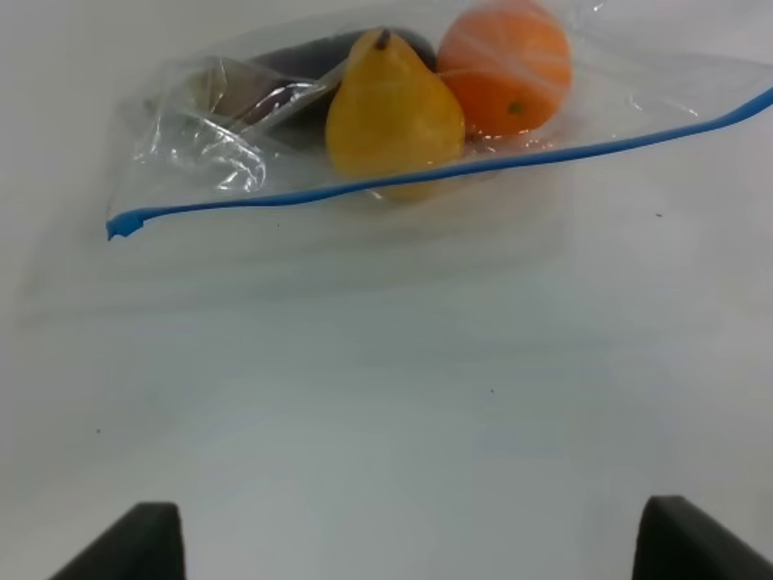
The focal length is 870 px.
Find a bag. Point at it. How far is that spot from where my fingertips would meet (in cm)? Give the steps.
Where the fingertips would meet: pixel (412, 560), depth ≈ 12.4 cm
Bag: pixel (395, 121), depth ≈ 44.4 cm
Forward = object depth - fingertip depth = 44.4 - 12.4 = 32.0 cm
Right of the fingertips ≈ 0.0 cm
Down from the fingertips ≈ -14.7 cm
Straight-line distance = sqrt(forward^2 + right^2 + down^2) = sqrt(32.0^2 + 0.0^2 + (-14.7)^2) = 35.2 cm
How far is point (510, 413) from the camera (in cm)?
42.1
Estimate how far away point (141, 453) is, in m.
0.397
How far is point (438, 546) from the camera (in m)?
0.379
